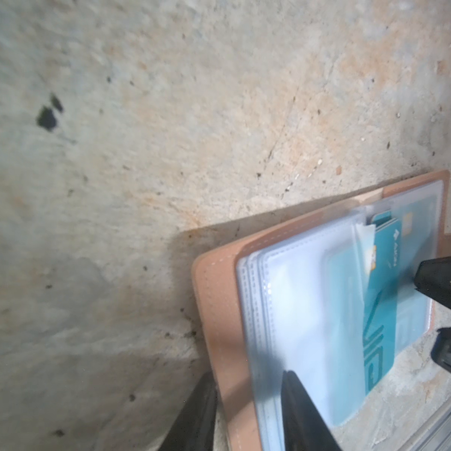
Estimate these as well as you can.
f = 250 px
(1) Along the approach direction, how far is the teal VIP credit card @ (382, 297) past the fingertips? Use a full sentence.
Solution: In the pointing direction, the distance still to close between the jaws and the teal VIP credit card @ (382, 297) is 4.5 cm.
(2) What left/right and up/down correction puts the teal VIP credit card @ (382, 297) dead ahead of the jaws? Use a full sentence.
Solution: Relative to where the gripper currently aims, the teal VIP credit card @ (382, 297) lies 7.3 cm right and 0.1 cm up.
